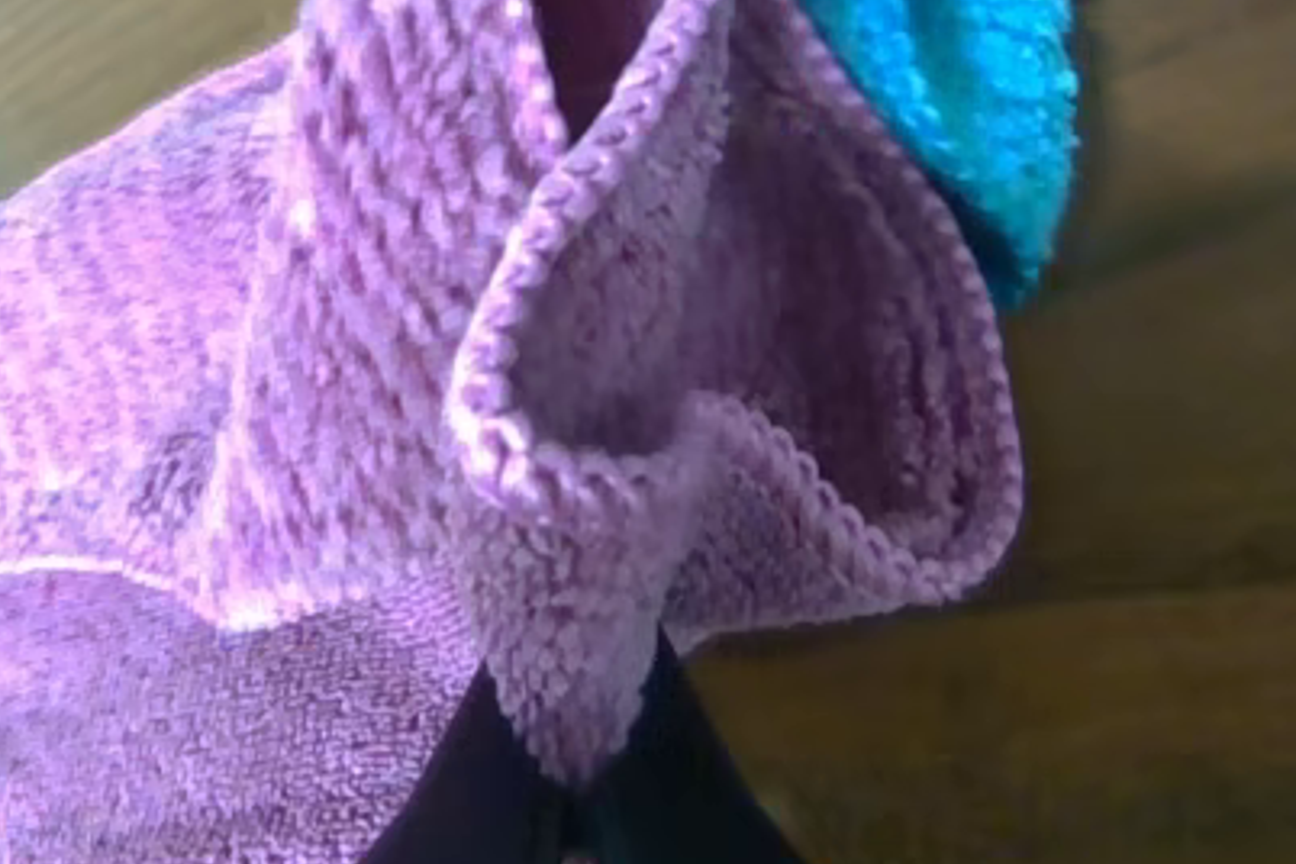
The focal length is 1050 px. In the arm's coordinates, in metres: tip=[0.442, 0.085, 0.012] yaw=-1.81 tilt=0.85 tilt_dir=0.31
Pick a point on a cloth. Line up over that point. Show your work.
Cloth: at (569, 227)
Where the gripper would land: (666, 667)
Offset right in the image ≈ 0.017 m, ignoring height (the point only appears left of the landing spot because of the viewpoint)
Offset up in the image ≈ 0.032 m
Image right, in the arm's axes = (cos(yaw), sin(yaw)) = (cos(-1.81), sin(-1.81)) = (-0.237, -0.972)
Image up, in the arm's axes = (-sin(yaw), cos(yaw)) = (0.972, -0.237)
Move = offset right × image right + offset up × image up = 0.017 × (-0.237, -0.972) + 0.032 × (0.972, -0.237) = (0.027, -0.024) m
Goal = tip + move = (0.442, 0.085) + (0.027, -0.024) = (0.469, 0.061) m
Distance to move = √(0.027² + (-0.024)²) = 0.036 m
Lined up before the move (within 0.02 m)? 0.036 ≥ 0.02, so no
